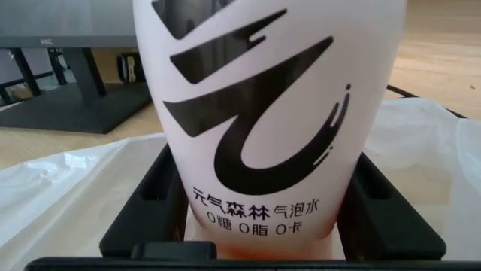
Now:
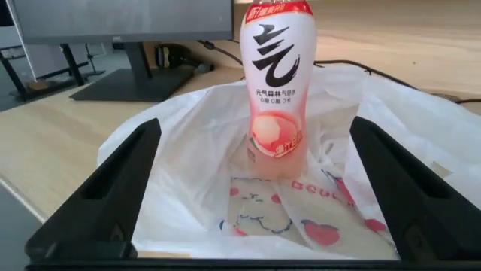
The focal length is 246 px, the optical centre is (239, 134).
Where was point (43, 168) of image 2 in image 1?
out of view
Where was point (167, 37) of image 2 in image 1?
[115, 42]
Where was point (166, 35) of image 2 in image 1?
[114, 38]
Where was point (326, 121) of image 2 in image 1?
hidden
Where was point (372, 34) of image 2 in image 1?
[411, 44]
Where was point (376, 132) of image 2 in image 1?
on the gripper
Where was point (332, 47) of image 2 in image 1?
hidden
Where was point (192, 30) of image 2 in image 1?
hidden
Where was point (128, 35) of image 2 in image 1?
[63, 38]
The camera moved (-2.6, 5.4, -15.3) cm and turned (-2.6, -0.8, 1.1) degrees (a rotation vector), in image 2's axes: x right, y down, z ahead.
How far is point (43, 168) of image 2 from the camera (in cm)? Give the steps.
Same point in image 1: out of view, so can't triangulate
Depth ≈ 33.9 cm
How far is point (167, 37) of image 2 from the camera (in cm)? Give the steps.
Same point in image 1: (115, 42)
Lens distortion: small
Without the rotation = (115, 42) rotated by (2.6, 0.8, -1.1) degrees = (115, 32)
Shift in x = 115 − 167 = -52 px
Pixels from centre = 115 − 239 = -124 px
Depth = (focal length × move right − pixels from centre × move ahead) / shift = (246 × (-2.6) − (-124) × (-15.3)) / (-52) = (-639.6 − 1897.2) / (-52) = -2536.8 / (-52) = 48.8 cm
